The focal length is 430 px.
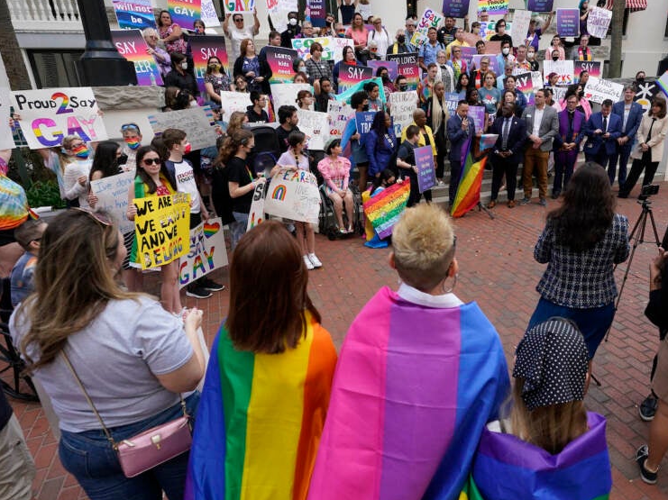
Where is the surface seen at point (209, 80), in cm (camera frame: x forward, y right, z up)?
(861, -252, 343)

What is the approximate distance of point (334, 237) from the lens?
25.2 ft

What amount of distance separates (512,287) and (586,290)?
8.81 feet

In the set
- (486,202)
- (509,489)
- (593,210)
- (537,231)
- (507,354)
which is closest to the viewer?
(509,489)

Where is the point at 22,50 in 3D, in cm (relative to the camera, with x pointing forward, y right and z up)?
(1385, -1017, 651)

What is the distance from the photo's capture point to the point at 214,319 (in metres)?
5.13

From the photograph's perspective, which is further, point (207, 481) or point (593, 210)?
point (593, 210)

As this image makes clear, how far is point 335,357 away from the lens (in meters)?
1.85

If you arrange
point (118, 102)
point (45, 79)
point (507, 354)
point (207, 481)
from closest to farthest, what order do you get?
point (207, 481) → point (507, 354) → point (118, 102) → point (45, 79)

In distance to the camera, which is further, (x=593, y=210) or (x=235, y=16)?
(x=235, y=16)

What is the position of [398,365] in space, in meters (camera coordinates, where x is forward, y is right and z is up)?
(1.63, 0.25, -0.44)

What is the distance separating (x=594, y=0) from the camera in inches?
828

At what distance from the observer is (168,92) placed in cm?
670

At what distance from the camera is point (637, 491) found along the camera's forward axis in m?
2.83

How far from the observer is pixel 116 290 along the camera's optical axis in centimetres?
163

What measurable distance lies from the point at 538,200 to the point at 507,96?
2.37 metres

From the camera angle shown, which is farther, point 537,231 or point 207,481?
point 537,231

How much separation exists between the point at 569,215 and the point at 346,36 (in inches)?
417

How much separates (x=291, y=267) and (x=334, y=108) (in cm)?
715

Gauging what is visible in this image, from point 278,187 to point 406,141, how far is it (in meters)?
3.00

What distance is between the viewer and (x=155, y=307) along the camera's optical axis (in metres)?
1.67

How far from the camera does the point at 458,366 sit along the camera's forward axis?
1613 millimetres

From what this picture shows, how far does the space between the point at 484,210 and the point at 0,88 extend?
799 cm
